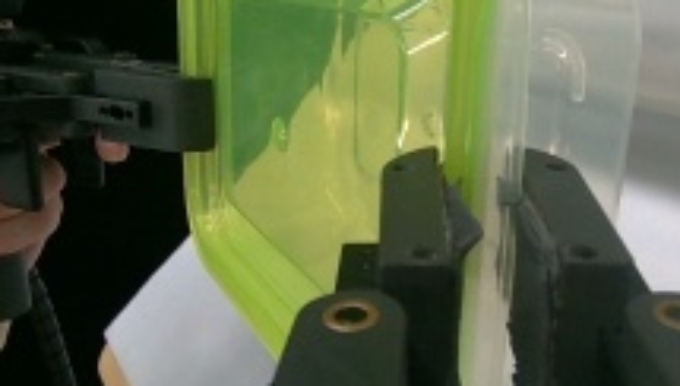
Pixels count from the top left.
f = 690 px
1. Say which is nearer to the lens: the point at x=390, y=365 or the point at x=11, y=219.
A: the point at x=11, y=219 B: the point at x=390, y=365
B: the point at x=390, y=365
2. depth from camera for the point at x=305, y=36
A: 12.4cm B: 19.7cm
B: 19.7cm
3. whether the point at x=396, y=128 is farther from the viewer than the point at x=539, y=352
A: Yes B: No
A: Yes
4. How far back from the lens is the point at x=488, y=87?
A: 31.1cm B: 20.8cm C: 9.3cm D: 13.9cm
C: 9.3cm
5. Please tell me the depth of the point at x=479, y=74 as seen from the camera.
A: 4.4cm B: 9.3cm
B: 9.3cm
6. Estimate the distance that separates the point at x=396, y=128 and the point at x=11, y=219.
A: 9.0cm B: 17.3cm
B: 17.3cm
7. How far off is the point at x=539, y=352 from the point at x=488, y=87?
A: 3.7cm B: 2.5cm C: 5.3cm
A: 3.7cm
